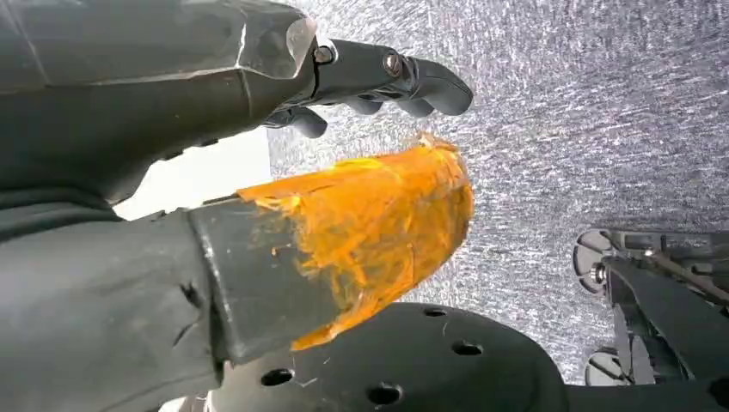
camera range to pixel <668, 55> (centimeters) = 37.9
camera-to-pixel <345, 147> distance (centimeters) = 82.6
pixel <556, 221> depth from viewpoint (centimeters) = 49.0
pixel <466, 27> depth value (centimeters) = 55.4
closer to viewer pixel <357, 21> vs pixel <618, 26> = pixel <618, 26>
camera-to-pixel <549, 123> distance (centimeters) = 48.0
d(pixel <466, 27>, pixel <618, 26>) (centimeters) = 21.0
